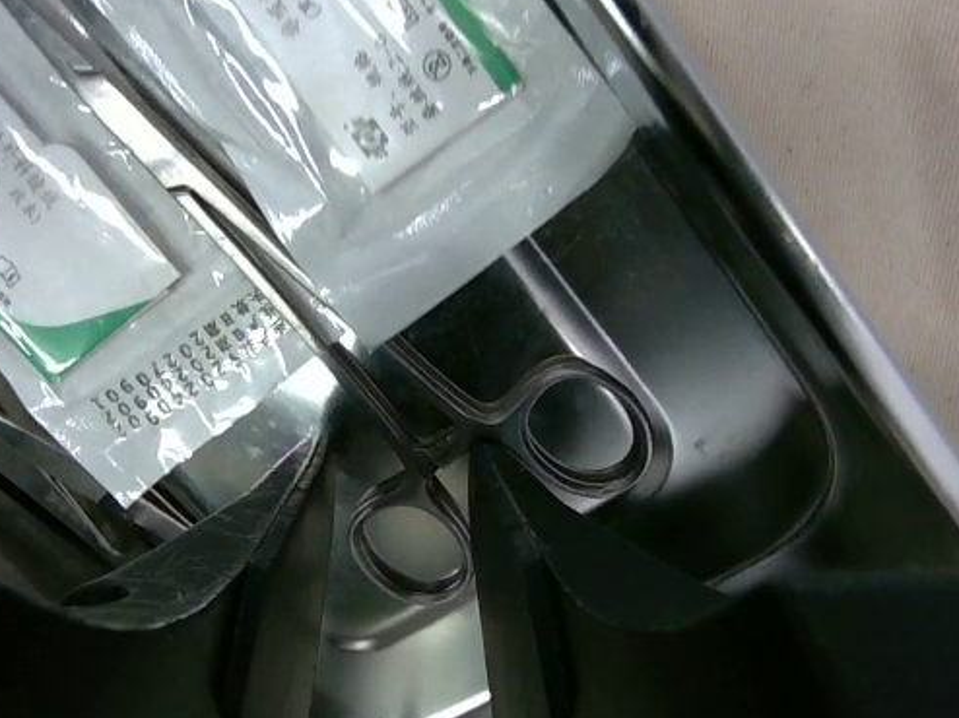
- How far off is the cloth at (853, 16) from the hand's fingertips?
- Looks like 11 cm.
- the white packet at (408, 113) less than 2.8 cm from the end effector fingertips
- no
